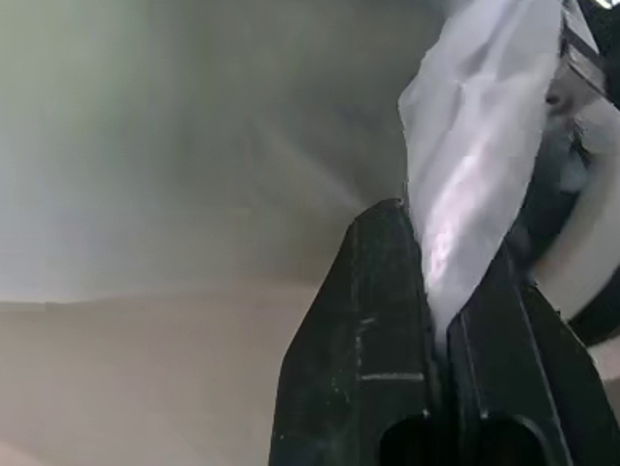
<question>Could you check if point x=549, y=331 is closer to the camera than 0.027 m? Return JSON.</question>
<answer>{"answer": false}</answer>
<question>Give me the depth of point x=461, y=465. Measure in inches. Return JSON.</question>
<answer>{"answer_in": 2.4}</answer>
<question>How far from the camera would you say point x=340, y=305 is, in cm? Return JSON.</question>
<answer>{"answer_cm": 6.7}</answer>
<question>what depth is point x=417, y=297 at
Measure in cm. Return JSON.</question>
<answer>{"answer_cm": 6.7}</answer>
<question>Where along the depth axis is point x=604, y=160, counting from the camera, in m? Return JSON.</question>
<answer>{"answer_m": 0.126}</answer>
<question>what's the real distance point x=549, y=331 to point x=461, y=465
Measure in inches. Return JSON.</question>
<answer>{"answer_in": 0.6}</answer>
